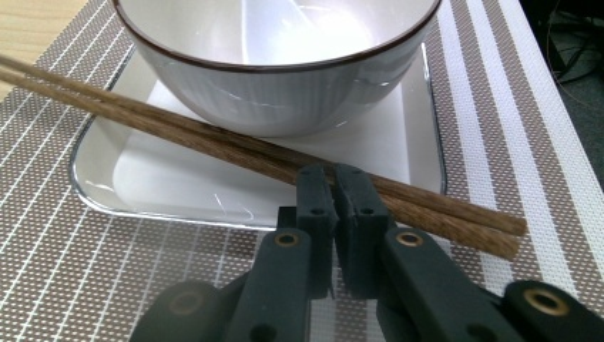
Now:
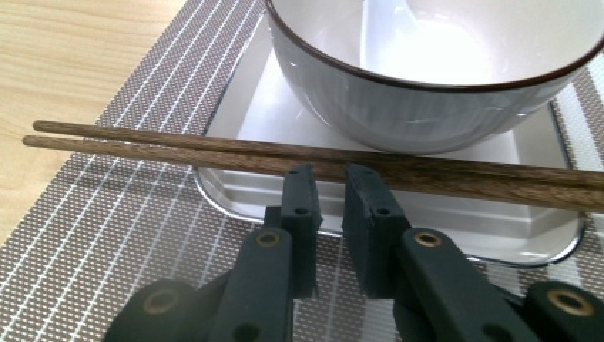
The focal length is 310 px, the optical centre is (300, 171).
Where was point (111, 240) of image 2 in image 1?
out of view
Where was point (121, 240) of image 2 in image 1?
out of view
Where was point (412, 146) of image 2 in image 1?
[270, 129]
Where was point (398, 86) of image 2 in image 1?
[220, 70]
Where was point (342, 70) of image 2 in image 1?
[170, 57]
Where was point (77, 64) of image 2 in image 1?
out of view
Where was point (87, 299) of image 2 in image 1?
out of view
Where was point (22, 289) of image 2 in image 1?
out of view
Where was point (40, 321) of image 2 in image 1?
out of view
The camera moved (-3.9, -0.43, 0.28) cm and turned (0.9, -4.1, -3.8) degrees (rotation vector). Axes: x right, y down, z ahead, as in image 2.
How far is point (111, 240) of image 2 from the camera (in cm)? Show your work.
In image 1: out of view, so can't triangulate
Estimated depth ~ 12.9 cm
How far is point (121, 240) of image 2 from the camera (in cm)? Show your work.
In image 1: out of view, so can't triangulate
Estimated depth ~ 12.9 cm
